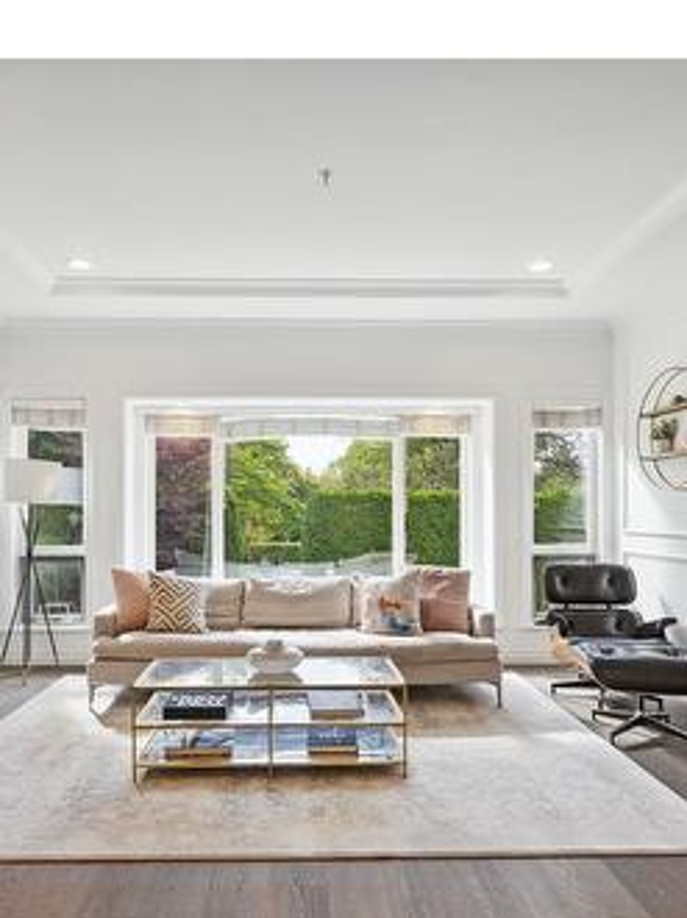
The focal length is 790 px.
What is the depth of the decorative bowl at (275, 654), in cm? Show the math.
Opposite edges: (246, 657), (304, 657)
Real size ≈ 26.9 cm
Size in the image = 304 − 246 = 58 px
Distance from the camera = focal length × real size ÷ size in the image = 790 × 26.9 ÷ 58 = 366.4 cm
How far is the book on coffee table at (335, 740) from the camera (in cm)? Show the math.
Opposite edges: (307, 740), (358, 740)
Real size ≈ 22.5 cm
Size in the image = 358 − 307 = 51 px
Distance from the camera = focal length × real size ÷ size in the image = 790 × 22.5 ÷ 51 = 348.5 cm
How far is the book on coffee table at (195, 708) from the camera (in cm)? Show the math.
Opposite edges: (161, 707), (229, 707)
Real size ≈ 29.8 cm
Size in the image = 229 − 161 = 68 px
Distance from the camera = focal length × real size ÷ size in the image = 790 × 29.8 ÷ 68 = 346.2 cm
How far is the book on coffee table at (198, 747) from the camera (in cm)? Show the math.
Opposite edges: (164, 747), (233, 746)
Real size ≈ 29.8 cm
Size in the image = √((233 − 164)² + (747 − 746)²) = 69 px
Distance from the camera = focal length × real size ÷ size in the image = 790 × 29.8 ÷ 69 = 341.2 cm
